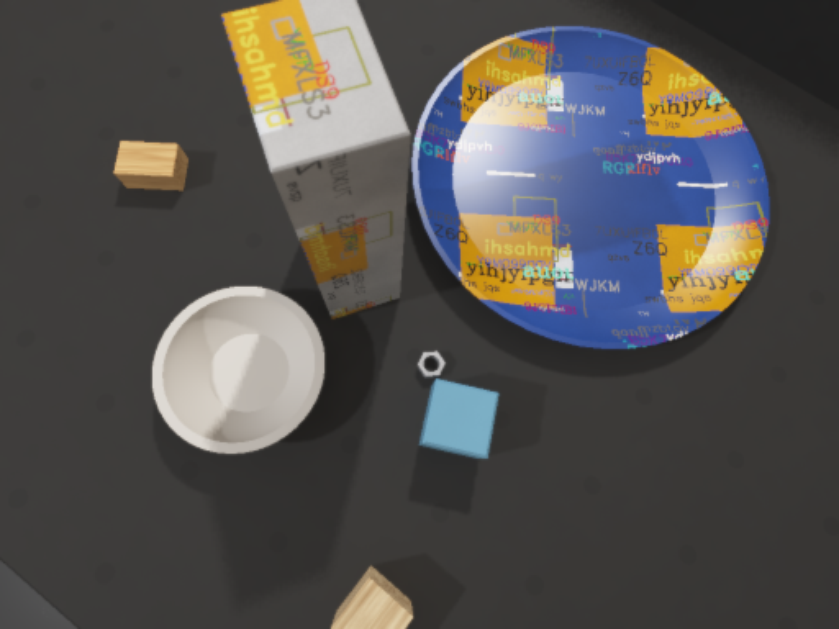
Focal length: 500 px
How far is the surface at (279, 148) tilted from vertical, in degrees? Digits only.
90

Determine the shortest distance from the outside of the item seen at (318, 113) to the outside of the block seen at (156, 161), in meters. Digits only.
0.076

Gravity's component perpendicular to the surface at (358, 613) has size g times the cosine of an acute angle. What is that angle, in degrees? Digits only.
1

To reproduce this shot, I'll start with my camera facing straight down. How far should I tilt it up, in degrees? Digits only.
16

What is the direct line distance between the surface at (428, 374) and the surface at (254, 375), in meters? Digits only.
0.092

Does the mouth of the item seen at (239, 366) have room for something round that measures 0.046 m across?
yes

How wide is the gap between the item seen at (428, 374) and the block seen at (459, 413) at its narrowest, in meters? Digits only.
0.005

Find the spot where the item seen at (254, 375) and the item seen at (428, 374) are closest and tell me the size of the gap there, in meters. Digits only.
0.050

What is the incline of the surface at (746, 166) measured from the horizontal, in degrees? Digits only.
33

